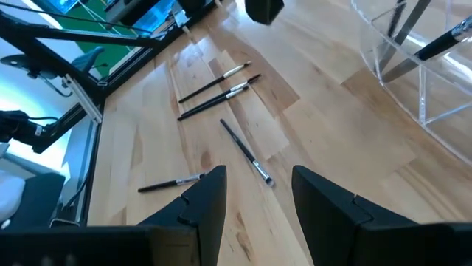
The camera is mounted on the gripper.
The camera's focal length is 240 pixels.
Along the approach vector, what's the offset from the TCP to the silver ferrule at (461, 32)?
Answer:
Only counting the approach direction, the silver ferrule at (461, 32) is forward of the fingertip plane by 0.093 m.
how far should the hand go to the side and up or down to be in front of the silver ferrule at (461, 32)
Answer:
The planar move that aligns the end effector with the silver ferrule at (461, 32) is 0.150 m to the right and 0.063 m up.
